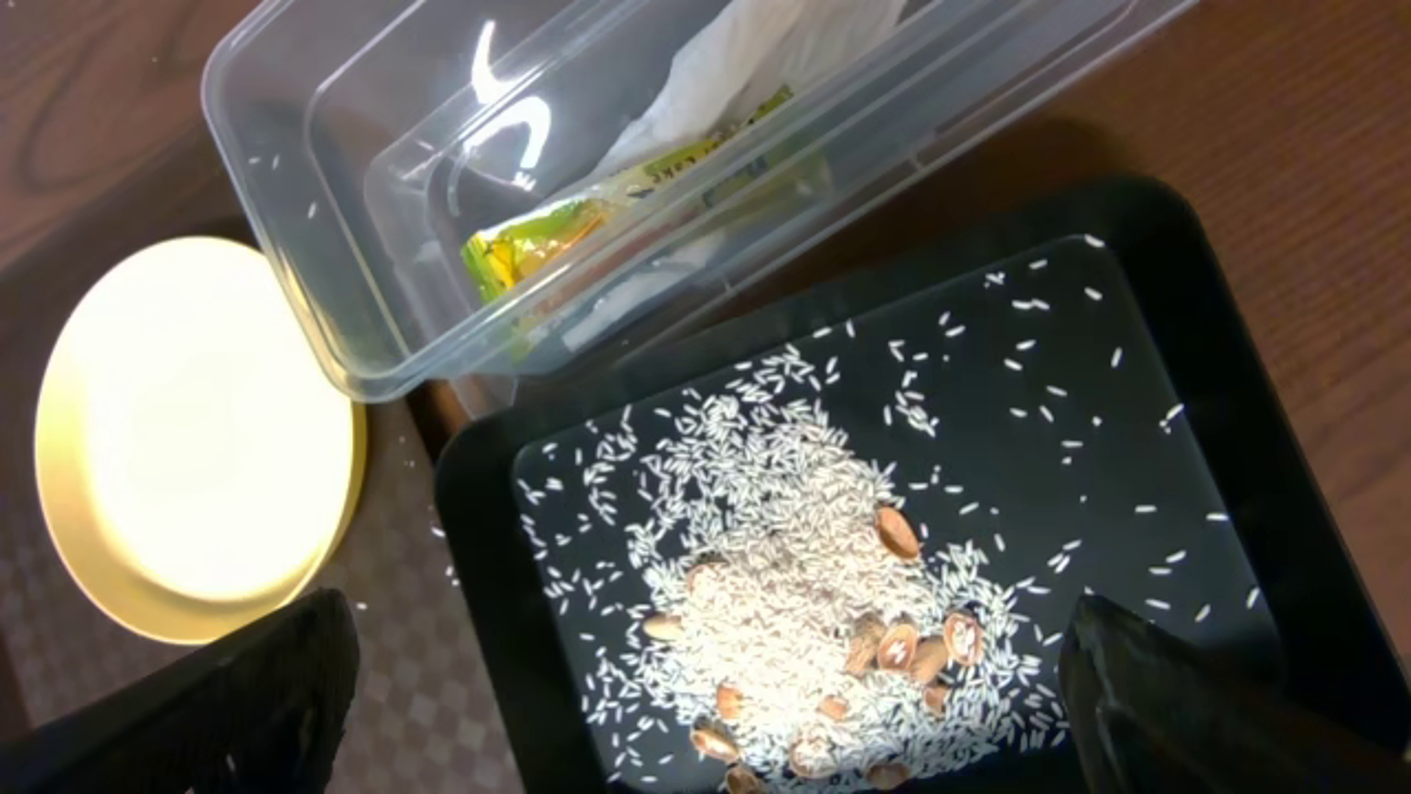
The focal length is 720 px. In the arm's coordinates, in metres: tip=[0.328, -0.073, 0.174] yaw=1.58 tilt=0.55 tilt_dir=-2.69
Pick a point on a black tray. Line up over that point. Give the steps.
Black tray: at (1339, 680)
Where the gripper would land: (823, 515)
Error right in the picture ≈ 0.154 m
Error up in the picture ≈ -0.043 m
Picture right, in the arm's axes = (cos(yaw), sin(yaw)) = (cos(1.58), sin(1.58)) = (-0.009, 1.000)
Picture up, in the arm's axes = (-sin(yaw), cos(yaw)) = (-1.000, -0.009)
Move = error right × picture right + error up × picture up = 0.154 × (-0.009, 1.000) + (-0.043) × (-1.000, -0.009) = (0.042, 0.154) m
Goal = tip + move = (0.328, -0.073) + (0.042, 0.154) = (0.370, 0.081) m
Distance to move = √(0.042² + 0.154²) = 0.160 m
Lined up to begin with (within 0.02 m)? 0.160 ≥ 0.02, so no
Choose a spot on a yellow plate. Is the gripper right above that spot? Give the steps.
Yellow plate: at (199, 428)
Where the gripper would land: (823, 515)
Error right in the picture ≈ -0.300 m
Error up in the picture ≈ 0.032 m
Picture right, in the arm's axes = (cos(yaw), sin(yaw)) = (cos(1.58), sin(1.58)) = (-0.009, 1.000)
Picture up, in the arm's axes = (-sin(yaw), cos(yaw)) = (-1.000, -0.009)
Move = error right × picture right + error up × picture up = -0.300 × (-0.009, 1.000) + 0.032 × (-1.000, -0.009) = (-0.029, -0.300) m
Goal = tip + move = (0.328, -0.073) + (-0.029, -0.300) = (0.299, -0.373) m
Distance to move = √((-0.029)² + (-0.300)²) = 0.301 m
Lined up (within 0.02 m)? 0.301 ≥ 0.02, so no
